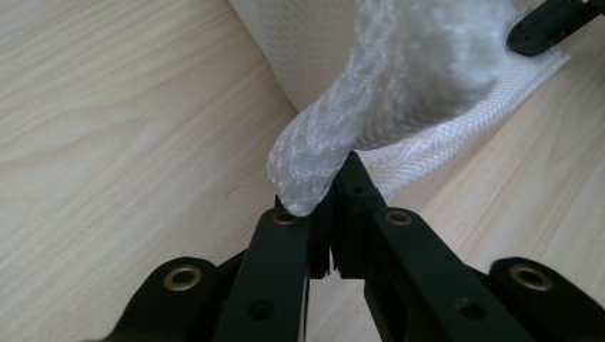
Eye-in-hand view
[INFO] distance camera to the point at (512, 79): 20.5 centimetres
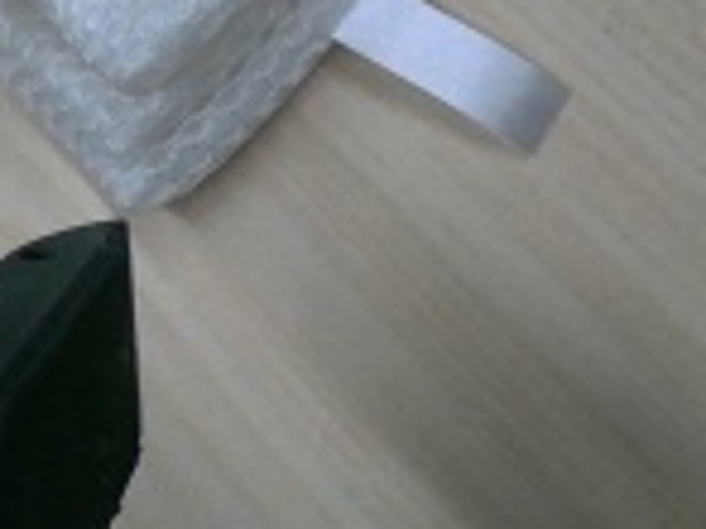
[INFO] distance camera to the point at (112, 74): 14.6 centimetres
